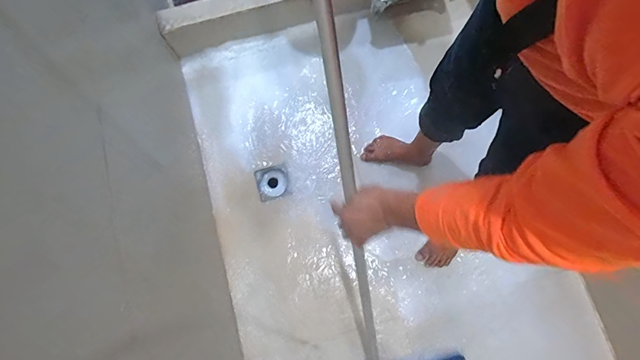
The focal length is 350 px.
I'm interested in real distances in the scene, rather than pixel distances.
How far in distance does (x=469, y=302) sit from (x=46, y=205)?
1.31m

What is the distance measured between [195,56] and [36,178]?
2.170ft

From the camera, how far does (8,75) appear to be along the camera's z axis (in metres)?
0.88

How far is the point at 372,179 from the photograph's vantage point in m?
1.24

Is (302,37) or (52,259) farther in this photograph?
(302,37)

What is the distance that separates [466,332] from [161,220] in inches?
42.33

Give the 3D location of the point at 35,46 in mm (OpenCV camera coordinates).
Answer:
(-840, -393, 1037)

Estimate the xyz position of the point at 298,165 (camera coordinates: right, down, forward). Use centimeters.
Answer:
(-7.7, -5.2, 128.7)

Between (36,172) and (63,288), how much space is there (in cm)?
33.4

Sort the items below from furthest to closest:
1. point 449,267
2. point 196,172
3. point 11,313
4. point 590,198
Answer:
point 196,172 > point 449,267 > point 11,313 > point 590,198

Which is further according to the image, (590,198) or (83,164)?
(83,164)

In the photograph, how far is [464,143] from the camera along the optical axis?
3.312ft

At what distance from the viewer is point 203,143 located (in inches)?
50.63

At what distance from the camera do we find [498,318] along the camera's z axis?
1.13 metres

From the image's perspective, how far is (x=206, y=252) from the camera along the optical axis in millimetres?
1266

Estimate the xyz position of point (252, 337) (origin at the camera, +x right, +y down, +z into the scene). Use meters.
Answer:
(-0.217, 0.506, 1.133)

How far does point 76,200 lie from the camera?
1037 millimetres

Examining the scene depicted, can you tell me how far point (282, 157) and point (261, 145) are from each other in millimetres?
87

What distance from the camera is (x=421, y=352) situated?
1.13 metres

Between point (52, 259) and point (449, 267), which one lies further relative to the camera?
point (449, 267)

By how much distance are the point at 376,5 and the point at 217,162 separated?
77.9 cm

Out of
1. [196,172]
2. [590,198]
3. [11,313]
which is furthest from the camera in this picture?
[196,172]

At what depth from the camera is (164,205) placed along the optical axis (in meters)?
1.22
